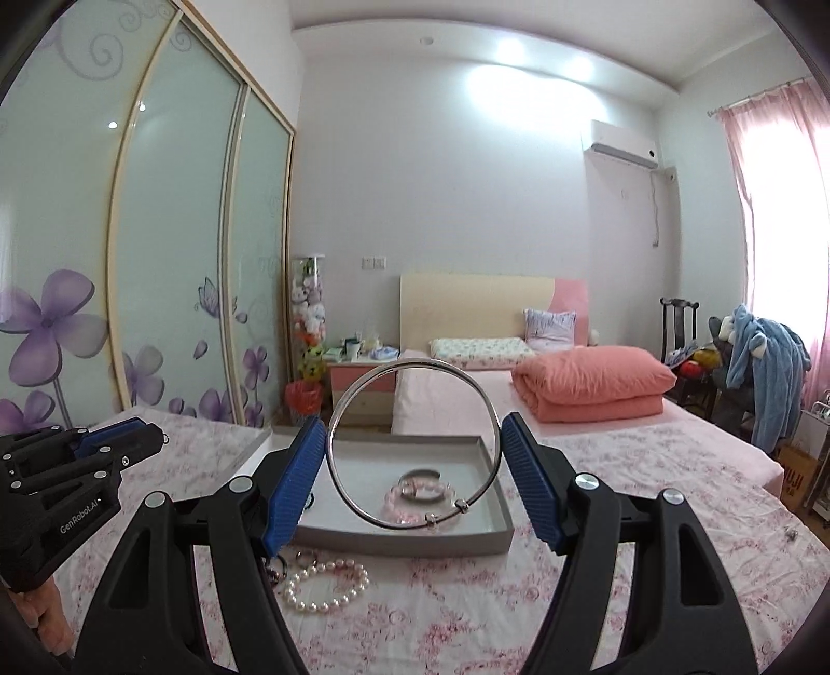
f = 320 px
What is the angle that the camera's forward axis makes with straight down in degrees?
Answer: 80
